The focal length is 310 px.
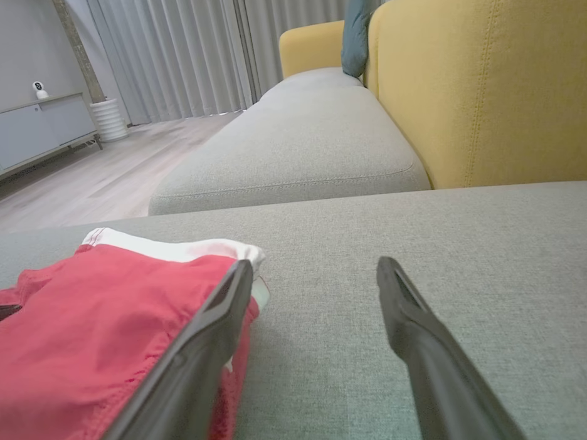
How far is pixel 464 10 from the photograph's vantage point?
41.9 cm

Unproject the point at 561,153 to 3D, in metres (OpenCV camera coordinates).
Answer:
(0.381, -0.096, 0.416)

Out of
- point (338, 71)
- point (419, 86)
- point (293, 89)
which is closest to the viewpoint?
point (419, 86)

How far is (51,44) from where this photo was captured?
9.450ft

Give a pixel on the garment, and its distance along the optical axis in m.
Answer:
(66, 344), 0.142 m

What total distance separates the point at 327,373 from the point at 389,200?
9.32 inches

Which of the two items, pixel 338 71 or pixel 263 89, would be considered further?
pixel 263 89

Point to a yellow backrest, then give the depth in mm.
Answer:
(535, 87), 387 mm

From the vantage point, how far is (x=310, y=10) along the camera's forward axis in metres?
3.22

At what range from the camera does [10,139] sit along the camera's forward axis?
211.5cm

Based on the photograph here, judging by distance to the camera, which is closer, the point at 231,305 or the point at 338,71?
the point at 231,305

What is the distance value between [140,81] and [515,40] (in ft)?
13.56

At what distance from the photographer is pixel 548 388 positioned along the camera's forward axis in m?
0.13

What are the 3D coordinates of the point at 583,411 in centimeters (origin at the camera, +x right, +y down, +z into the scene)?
(13.3, 8.8, 12.3)

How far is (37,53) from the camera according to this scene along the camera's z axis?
2.75 metres

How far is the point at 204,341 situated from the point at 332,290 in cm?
15.3

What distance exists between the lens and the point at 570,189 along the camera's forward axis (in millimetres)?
323

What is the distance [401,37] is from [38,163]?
121.00 inches

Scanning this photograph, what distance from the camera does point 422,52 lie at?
0.62 meters
